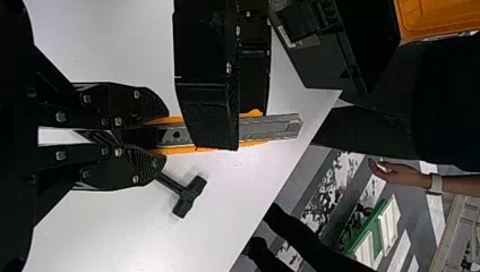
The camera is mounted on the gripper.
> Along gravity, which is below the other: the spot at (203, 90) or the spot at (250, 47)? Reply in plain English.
The one that's lower is the spot at (250, 47).
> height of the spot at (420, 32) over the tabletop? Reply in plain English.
Relative to the tabletop, the height of the spot at (420, 32) is 177 mm.
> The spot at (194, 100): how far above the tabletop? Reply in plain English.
The spot at (194, 100) is 260 mm above the tabletop.
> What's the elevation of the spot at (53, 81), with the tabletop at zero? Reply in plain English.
Relative to the tabletop, the height of the spot at (53, 81) is 204 mm.
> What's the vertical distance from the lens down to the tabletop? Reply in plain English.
The camera is 360 mm above the tabletop.
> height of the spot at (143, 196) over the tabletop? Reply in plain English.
Relative to the tabletop, the height of the spot at (143, 196) is 0 mm.
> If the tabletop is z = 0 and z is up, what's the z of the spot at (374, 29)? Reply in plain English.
Relative to the tabletop, the height of the spot at (374, 29) is 100 mm.
